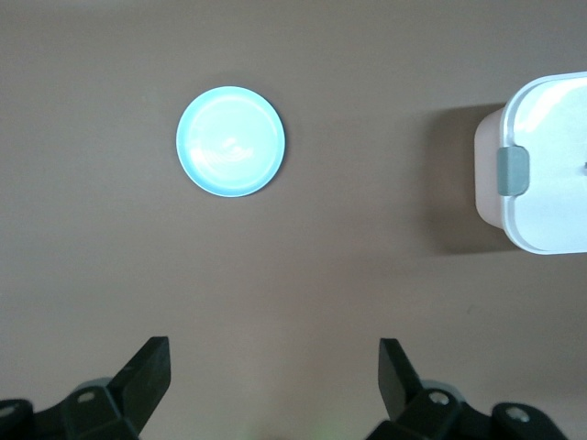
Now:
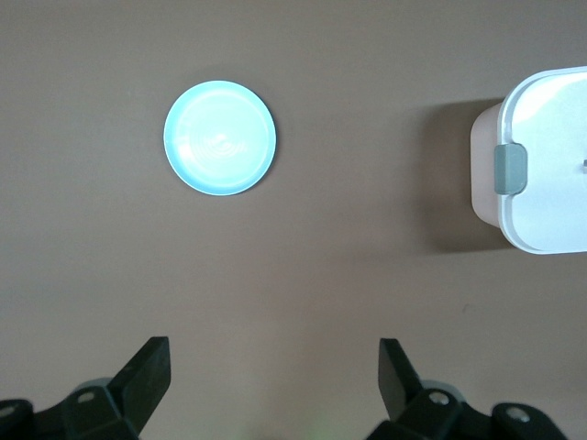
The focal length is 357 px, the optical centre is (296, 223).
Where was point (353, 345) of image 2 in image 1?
[359, 345]
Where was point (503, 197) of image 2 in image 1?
[506, 198]
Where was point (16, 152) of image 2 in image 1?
[35, 155]
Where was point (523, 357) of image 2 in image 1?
[528, 358]
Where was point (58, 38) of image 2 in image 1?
[77, 47]
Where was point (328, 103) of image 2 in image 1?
[335, 108]
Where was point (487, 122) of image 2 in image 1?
[490, 126]
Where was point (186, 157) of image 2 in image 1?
[198, 160]
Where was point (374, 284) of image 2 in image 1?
[380, 285]
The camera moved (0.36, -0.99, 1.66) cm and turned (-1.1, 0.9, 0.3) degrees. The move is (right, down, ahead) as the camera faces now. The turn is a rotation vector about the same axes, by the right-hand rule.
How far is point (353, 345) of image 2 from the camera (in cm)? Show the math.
In image 1: (359, 345)
Lens distortion: small
With the camera's turn undone = (359, 345) rotated by (1.1, -0.9, -0.3) degrees = (353, 337)
Disparity in y = 337 - 345 = -8 px, too small to triangulate
Estimated depth ≈ 66.2 cm
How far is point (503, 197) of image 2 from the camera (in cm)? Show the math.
In image 1: (506, 198)
Lens distortion: small
With the camera's turn undone = (506, 198) rotated by (1.1, -0.9, -0.3) degrees = (499, 190)
Disparity in y = 190 - 197 = -7 px, too small to triangulate
Estimated depth ≈ 47.0 cm
